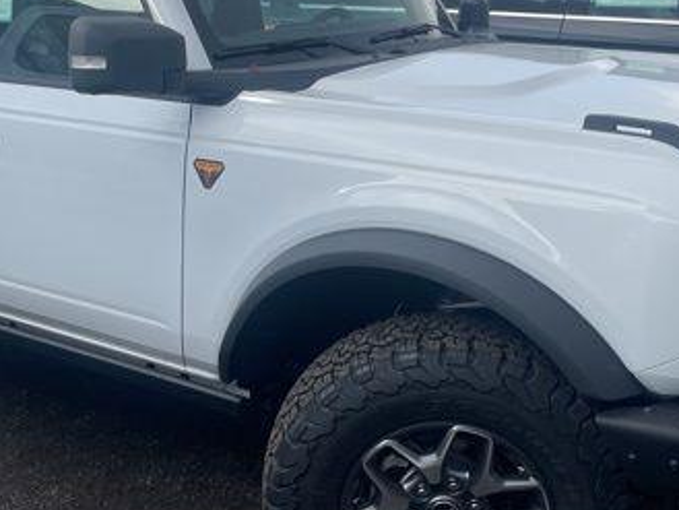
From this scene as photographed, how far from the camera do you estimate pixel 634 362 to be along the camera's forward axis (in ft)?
7.84

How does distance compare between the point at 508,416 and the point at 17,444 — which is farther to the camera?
the point at 17,444

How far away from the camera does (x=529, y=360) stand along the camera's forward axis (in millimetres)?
2525

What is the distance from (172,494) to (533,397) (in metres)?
1.50

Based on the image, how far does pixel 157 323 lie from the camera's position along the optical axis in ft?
10.2

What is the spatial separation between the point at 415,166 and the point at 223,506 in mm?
1431

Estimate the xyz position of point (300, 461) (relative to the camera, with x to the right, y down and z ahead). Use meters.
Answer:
(-0.10, 0.50, 2.70)

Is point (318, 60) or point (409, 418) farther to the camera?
point (318, 60)

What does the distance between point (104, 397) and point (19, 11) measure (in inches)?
62.8

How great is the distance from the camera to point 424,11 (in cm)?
399

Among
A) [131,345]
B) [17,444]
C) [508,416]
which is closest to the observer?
[508,416]

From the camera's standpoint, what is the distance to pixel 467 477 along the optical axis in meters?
2.66

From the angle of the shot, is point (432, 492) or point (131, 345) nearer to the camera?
point (432, 492)

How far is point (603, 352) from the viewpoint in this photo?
2.40 metres

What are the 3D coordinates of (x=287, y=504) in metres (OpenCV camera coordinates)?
(-0.13, 0.61, 2.73)

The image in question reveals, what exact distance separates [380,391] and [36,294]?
1308 millimetres

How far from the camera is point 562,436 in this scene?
8.15 feet

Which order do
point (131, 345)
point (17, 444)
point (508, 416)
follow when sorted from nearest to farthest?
point (508, 416)
point (131, 345)
point (17, 444)

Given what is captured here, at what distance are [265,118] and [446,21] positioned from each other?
153cm

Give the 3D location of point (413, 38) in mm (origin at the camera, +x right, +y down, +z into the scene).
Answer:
(253, -740, 3749)

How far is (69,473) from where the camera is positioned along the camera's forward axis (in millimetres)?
3663

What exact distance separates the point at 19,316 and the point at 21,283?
149 mm

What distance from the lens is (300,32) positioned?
11.0ft
